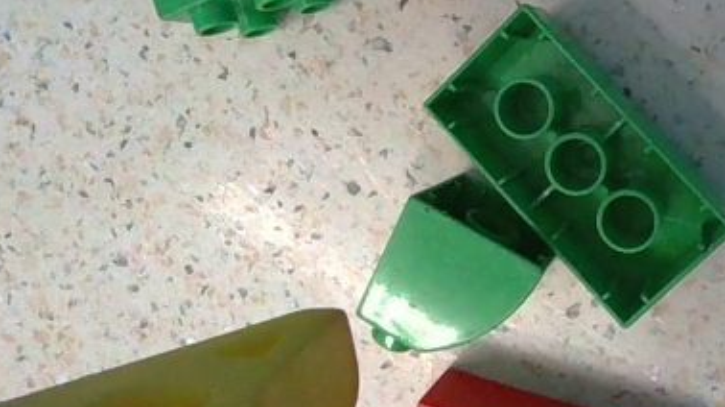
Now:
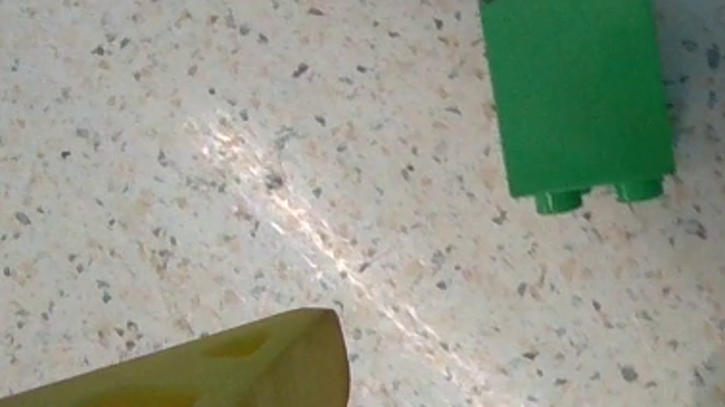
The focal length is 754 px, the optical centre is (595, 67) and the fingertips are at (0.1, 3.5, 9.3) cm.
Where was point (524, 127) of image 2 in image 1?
out of view
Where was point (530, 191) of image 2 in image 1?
[180, 8]
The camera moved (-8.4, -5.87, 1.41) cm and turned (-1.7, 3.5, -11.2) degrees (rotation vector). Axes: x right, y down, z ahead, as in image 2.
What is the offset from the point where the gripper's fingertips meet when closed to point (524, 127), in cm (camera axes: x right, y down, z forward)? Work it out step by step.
Match in image 1: out of view, so can't triangulate
Depth by eye ≈ 14.1 cm
Right of the camera = (x − centre x) × depth / focal length = (524 − 595) × 14.1 / 754 = -1.3 cm
Down from the camera = (y − centre y) × depth / focal length = (127 − 67) × 14.1 / 754 = 1.1 cm
From the fingertips = (right, down, depth) − fingertips = (-1.3, 1.1, 14.1) − (0.1, 3.5, 9.3) = (-1.4, -2.4, 4.8) cm
Between the fingers? no
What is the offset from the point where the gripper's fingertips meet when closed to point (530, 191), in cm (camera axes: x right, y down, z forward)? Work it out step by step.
Match in image 1: (180, 8)
Lens distortion: small
With the camera's turn undone = (180, 8) rotated by (1.7, -3.5, 11.2) degrees = (139, -104)
Shift in x = 139 − 530 = -391 px
Pixels from centre = 139 − 595 = -456 px
Depth = (focal length × move right − pixels from centre × move ahead) / shift = (754 × (-8.4) − (-456) × 1.41) / (-391) = (-6333.6 − (-642.96)) / (-391) = -5690.64 / (-391) = 14.6 cm
Right of the camera = (x − centre x) × depth / focal length = (530 − 595) × 14.6 / 754 = -1.3 cm
Down from the camera = (y − centre y) × depth / focal length = (191 − 67) × 14.6 / 754 = 2.4 cm
From the fingertips = (right, down, depth) − fingertips = (-1.3, 2.4, 14.6) − (0.1, 3.5, 9.3) = (-1.4, -1.1, 5.3) cm
Between the fingers? no
